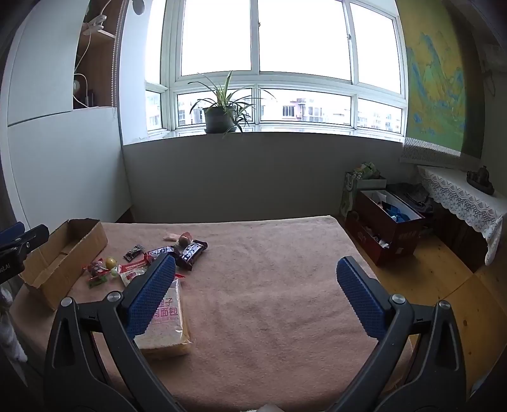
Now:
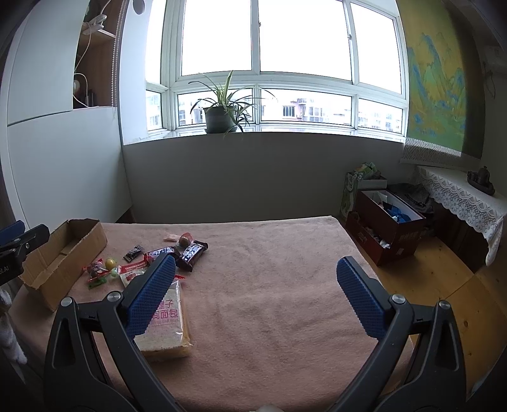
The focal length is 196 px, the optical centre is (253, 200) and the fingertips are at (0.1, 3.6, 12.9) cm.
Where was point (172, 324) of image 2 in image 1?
[172, 322]
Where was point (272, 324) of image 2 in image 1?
[271, 322]
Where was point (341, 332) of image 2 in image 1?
[339, 330]
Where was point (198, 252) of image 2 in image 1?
[197, 251]
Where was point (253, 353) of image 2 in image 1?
[252, 351]
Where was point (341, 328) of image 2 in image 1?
[339, 326]
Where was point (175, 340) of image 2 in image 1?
[174, 338]
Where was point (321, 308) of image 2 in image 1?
[319, 307]
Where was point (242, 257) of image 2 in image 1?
[241, 256]
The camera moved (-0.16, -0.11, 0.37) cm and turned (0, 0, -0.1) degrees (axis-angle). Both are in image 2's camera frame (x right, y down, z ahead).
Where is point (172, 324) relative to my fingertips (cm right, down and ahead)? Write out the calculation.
Same point in image 1: (172, 322)
Lens distortion: too large to triangulate
Estimated depth ≈ 18.6 cm
Right of the camera ≈ -9.8 cm
Down from the camera ≈ 15.0 cm
Offset = (right, down, depth) - fingertips = (-9.8, 15.0, 18.6) - (0.1, 3.6, 12.9) = (-9.9, 11.4, 5.7) cm
Would the fingertips close on that exact spot? no
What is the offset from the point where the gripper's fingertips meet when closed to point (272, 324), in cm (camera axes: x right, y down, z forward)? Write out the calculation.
Same point in image 1: (271, 322)
Lens distortion: too large to triangulate
Estimated depth ≈ 22.6 cm
Right of the camera ≈ 2.6 cm
Down from the camera ≈ 16.8 cm
Offset = (right, down, depth) - fingertips = (2.6, 16.8, 22.6) - (0.1, 3.6, 12.9) = (2.5, 13.2, 9.7) cm
Would the fingertips close on that exact spot? no
